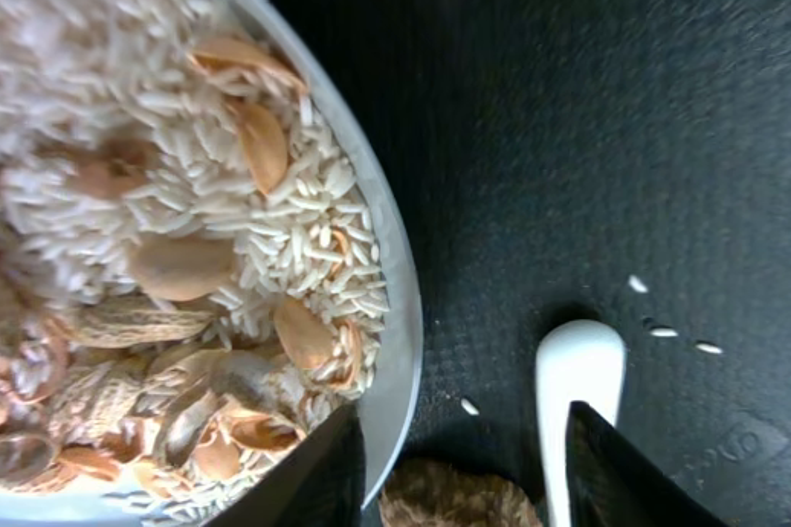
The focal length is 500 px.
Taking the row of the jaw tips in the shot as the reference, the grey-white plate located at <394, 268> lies above it.
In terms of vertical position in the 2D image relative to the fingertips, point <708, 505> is further down.
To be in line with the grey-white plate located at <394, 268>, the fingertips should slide 1.4 centimeters to the left.
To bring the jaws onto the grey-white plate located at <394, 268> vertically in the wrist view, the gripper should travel 2.4 centimeters up.
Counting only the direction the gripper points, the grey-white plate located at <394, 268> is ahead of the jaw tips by 2.1 centimeters.
